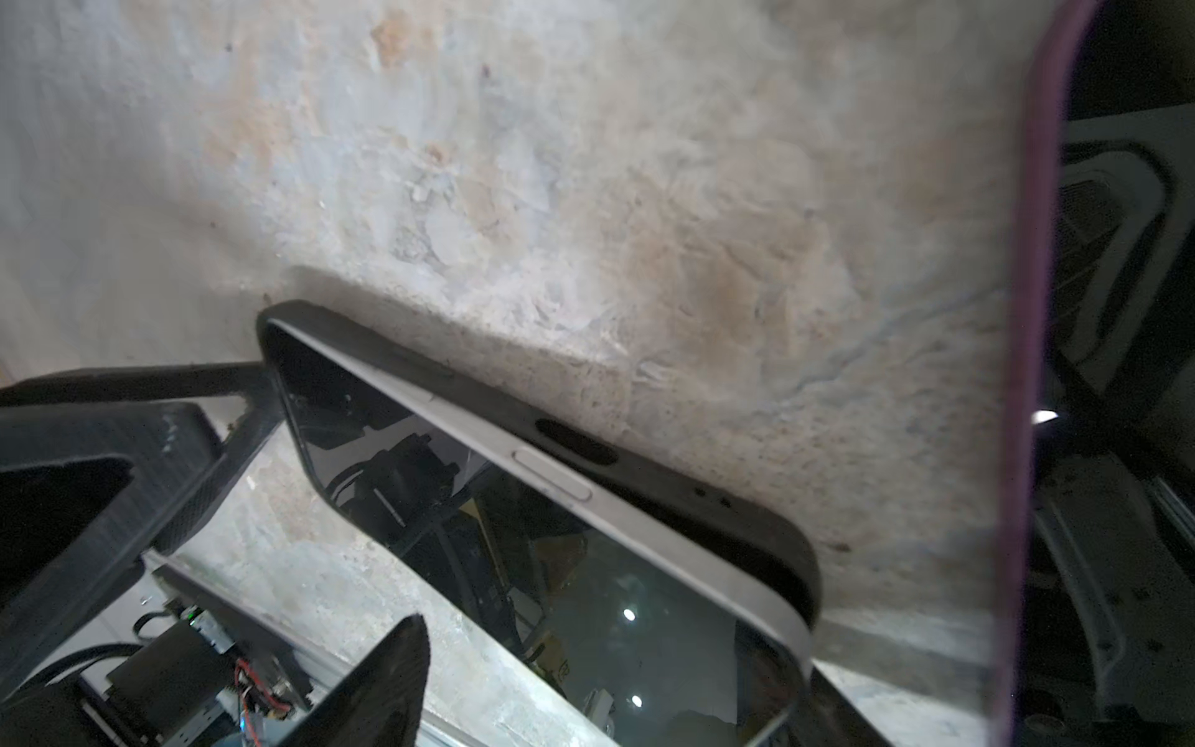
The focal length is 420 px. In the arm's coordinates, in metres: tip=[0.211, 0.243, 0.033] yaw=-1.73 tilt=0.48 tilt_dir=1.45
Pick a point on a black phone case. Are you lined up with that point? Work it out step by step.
Black phone case: at (678, 497)
Spot straight below the gripper: (609, 569)
Gap right in the picture ≈ 0.017 m
Gap up in the picture ≈ 0.037 m
Picture right, in the arm's axes = (cos(yaw), sin(yaw)) = (cos(-1.73), sin(-1.73)) = (-0.159, -0.987)
Picture up, in the arm's axes = (-sin(yaw), cos(yaw)) = (0.987, -0.159)
Move = gap right × picture right + gap up × picture up = 0.017 × (-0.159, -0.987) + 0.037 × (0.987, -0.159) = (0.034, -0.023) m
Target = tip + move = (0.211, 0.243) + (0.034, -0.023) = (0.245, 0.220) m
Length of the move = √(0.034² + (-0.023)²) = 0.041 m
Lined up (within 0.02 m)? 0.041 ≥ 0.02, so no
